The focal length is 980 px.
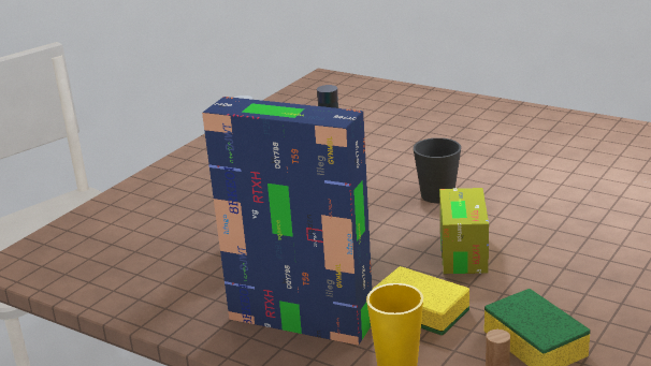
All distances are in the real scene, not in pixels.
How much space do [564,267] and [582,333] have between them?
0.216m

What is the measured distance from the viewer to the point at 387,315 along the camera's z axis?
1099 mm

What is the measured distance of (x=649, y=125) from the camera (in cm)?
177.2

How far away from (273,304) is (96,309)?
26.3 centimetres

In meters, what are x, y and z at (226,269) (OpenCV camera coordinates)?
(-0.128, 0.112, 1.258)

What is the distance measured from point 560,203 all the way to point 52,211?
1.381 metres

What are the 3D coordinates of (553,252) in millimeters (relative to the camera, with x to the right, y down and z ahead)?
(327, 100, 1395)

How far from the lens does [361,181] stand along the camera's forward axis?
3.802 feet

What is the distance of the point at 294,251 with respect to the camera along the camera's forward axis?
119.9cm

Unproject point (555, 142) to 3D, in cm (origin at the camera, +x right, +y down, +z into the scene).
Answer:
(40.9, -7.2, 173.2)

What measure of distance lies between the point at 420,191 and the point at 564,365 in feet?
1.574

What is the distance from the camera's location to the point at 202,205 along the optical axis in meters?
1.598

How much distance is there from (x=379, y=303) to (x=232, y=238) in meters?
0.210

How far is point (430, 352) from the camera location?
3.944 feet

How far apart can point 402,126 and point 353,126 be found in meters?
0.735

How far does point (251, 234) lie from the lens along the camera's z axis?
1215 millimetres

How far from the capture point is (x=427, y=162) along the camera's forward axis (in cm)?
151.6

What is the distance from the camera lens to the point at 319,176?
3.725 ft
